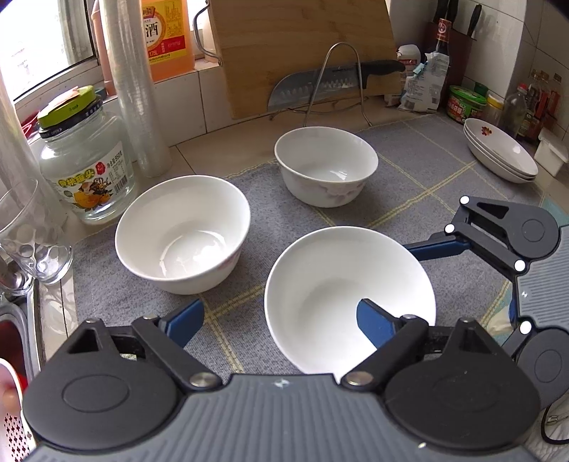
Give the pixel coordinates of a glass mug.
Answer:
(25, 235)

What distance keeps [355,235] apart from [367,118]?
34.8 cm

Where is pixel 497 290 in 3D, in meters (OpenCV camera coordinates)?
(0.227, 0.056, 0.207)

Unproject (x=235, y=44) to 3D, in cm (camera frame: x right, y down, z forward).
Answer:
(-5.7, -23.4, 25.4)

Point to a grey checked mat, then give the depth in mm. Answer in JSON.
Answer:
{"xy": [427, 167], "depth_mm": 339}

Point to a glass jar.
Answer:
[87,167]

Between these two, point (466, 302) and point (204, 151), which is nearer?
point (466, 302)

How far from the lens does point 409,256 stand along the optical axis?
0.167 meters

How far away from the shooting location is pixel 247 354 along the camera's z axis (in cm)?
17.7

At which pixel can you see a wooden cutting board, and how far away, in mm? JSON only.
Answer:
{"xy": [302, 53], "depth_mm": 300}

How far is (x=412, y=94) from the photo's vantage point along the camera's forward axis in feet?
1.479

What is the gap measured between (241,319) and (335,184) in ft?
0.447

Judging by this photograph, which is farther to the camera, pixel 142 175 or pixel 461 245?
pixel 142 175

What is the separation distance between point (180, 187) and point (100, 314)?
137 millimetres

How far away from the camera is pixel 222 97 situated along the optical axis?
1.174 ft

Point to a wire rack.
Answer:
(312, 97)

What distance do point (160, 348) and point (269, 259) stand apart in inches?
6.16

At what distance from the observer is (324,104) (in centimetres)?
46.0

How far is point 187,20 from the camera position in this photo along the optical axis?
0.819 feet

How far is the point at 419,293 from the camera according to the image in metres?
0.156

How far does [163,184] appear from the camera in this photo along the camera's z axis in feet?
0.711

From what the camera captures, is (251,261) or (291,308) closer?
(291,308)
